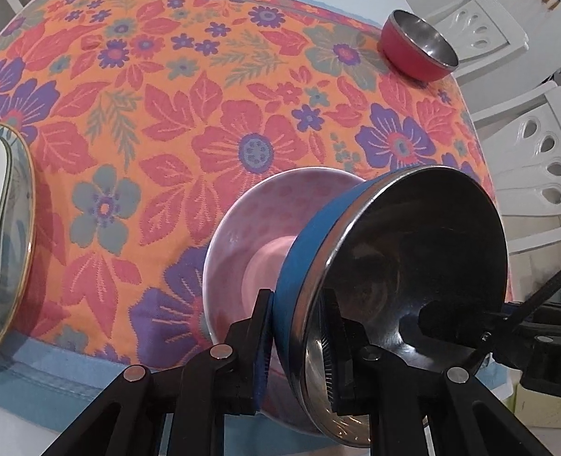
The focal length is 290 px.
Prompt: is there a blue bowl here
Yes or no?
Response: yes

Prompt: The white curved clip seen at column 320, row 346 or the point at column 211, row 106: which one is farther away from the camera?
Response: not in the image

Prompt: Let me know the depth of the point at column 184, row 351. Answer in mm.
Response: approximately 169 millimeters

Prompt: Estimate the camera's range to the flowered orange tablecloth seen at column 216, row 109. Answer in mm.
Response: approximately 231 millimeters

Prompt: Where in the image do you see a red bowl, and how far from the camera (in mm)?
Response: column 416, row 46, 271 millimeters

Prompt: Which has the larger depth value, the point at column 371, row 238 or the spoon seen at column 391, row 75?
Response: not in frame

